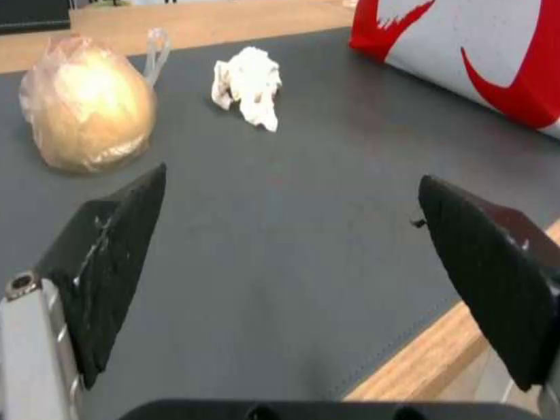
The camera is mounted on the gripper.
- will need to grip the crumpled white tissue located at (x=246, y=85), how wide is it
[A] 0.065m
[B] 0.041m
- A
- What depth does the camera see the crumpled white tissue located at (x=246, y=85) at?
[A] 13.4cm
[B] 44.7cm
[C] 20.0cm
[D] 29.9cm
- D
